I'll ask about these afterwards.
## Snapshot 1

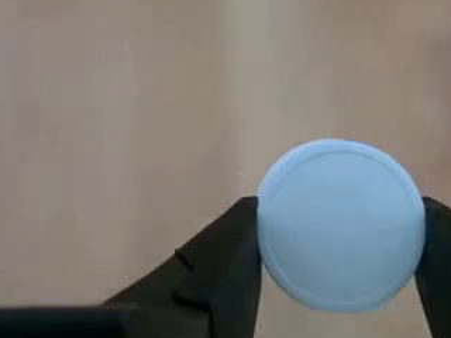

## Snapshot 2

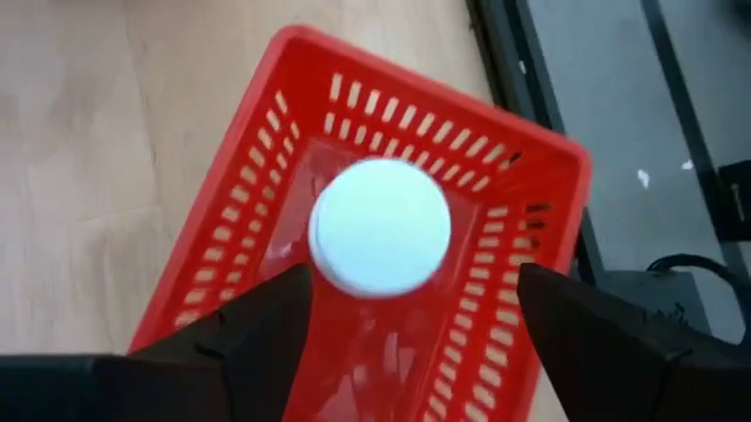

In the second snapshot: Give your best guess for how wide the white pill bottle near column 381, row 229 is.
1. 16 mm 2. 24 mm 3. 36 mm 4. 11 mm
3
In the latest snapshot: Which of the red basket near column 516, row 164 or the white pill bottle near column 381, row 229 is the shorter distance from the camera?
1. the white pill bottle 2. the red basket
1
